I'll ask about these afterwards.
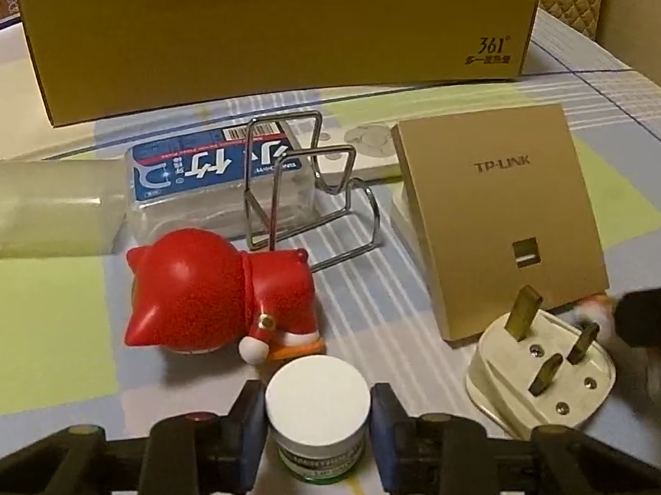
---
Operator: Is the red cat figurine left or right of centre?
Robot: Left
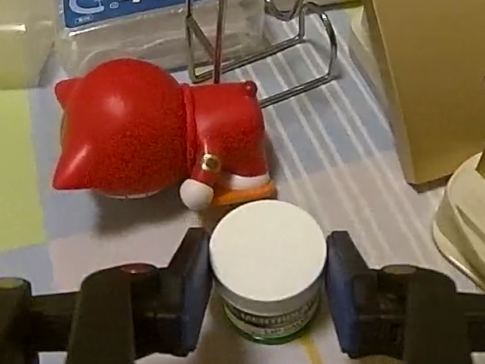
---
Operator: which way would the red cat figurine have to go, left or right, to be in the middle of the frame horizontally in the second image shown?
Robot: Right
